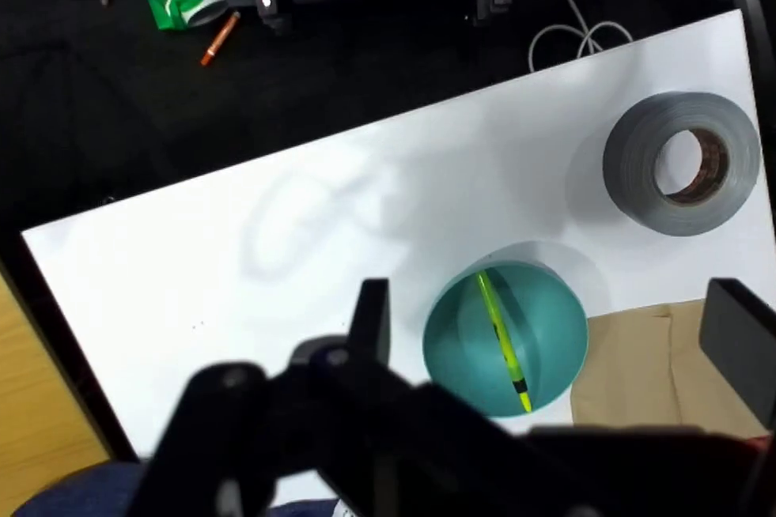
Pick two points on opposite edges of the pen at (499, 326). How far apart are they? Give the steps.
Actual size ≈ 16.1 cm
Opposite edges: (480, 272), (529, 411)
Size in pixels = √((529 - 480)² + (411 - 272)²) = 147 px
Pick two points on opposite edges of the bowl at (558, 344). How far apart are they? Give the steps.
Actual size ≈ 16.9 cm
Opposite edges: (443, 294), (574, 379)
Size in pixels = √((574 - 443)² + (379 - 294)²) = 156 px
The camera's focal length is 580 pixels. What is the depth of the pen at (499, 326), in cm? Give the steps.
Depth = focal length · actual size / size in pixels = 580 · 16.1 / 147 = 63.5 cm
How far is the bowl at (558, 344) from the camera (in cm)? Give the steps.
Depth = focal length · actual size / size in pixels = 580 · 16.9 / 156 = 62.8 cm
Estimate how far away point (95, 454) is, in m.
0.613
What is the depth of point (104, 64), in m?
1.203
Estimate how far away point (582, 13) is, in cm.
127.5
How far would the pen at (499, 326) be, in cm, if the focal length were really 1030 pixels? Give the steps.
Depth = focal length · actual size / size in pixels = 1030 · 16.1 / 147 = 112.8 cm
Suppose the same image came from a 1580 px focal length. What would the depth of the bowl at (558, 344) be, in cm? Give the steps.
Depth = focal length · actual size / size in pixels = 1580 · 16.9 / 156 = 171.2 cm
